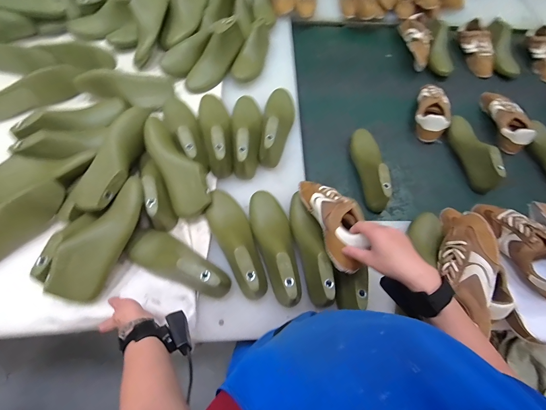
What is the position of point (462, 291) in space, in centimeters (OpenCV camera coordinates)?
(34.6, 15.8, 48.0)

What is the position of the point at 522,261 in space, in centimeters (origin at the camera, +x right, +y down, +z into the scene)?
(50.0, 11.3, 52.7)

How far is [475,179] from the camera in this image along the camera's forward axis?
2.390 ft

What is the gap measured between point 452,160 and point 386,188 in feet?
0.986

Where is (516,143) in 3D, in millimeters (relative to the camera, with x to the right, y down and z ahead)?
(728, -184, 787)

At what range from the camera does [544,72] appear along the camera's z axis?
98.4 cm

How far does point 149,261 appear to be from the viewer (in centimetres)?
53.8

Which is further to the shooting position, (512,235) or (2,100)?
(2,100)

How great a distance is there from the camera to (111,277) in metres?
0.551

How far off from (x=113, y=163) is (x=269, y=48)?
62.7 cm

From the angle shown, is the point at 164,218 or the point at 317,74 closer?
the point at 164,218

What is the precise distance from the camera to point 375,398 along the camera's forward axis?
7.21 inches

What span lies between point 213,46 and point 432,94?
683mm

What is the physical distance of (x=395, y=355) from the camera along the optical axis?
21.4 centimetres

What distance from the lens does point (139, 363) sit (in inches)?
14.04

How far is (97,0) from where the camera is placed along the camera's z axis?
32.88 inches

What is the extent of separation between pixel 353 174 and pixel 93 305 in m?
0.683

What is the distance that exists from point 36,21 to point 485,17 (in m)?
1.834

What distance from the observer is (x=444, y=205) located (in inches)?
27.93

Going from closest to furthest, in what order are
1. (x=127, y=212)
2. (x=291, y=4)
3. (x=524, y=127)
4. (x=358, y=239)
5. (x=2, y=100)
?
(x=358, y=239) < (x=127, y=212) < (x=2, y=100) < (x=524, y=127) < (x=291, y=4)

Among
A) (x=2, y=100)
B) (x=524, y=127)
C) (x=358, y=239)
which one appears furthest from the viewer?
(x=524, y=127)

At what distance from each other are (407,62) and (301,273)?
0.853 meters
